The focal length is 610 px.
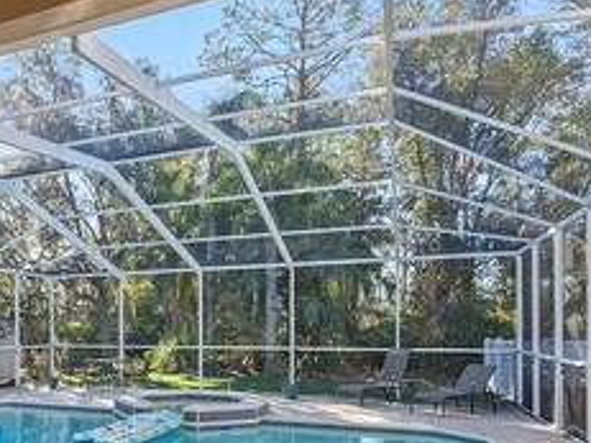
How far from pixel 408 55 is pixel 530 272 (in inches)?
207

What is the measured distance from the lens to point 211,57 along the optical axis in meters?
6.66

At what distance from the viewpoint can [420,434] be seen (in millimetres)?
8890

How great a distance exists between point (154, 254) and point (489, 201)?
6.34 meters

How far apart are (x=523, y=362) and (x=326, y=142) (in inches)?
185

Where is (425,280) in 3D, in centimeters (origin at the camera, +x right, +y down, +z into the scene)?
(220, 123, 1283)

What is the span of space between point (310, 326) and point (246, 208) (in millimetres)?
3234

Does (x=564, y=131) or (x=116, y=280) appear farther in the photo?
(x=116, y=280)

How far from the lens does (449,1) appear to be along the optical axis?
613 cm

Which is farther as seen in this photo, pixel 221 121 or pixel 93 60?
pixel 221 121

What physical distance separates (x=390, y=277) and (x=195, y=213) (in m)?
3.98

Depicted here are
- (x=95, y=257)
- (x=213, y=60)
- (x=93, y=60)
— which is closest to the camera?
(x=93, y=60)

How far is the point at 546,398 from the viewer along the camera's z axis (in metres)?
9.76

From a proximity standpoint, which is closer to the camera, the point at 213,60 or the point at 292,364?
the point at 213,60

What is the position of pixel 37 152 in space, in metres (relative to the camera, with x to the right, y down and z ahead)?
(-3.18, -0.90, 7.22)

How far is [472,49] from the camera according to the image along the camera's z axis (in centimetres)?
708

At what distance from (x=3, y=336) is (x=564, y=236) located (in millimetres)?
10311

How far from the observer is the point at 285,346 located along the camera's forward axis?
12.6m

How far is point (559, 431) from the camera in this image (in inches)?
347

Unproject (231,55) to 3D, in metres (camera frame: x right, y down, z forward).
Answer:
(-0.74, -1.62, 6.60)

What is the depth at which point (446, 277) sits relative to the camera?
41.8ft

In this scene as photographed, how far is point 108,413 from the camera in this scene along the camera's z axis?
10001 mm

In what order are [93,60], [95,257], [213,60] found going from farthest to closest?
1. [95,257]
2. [213,60]
3. [93,60]
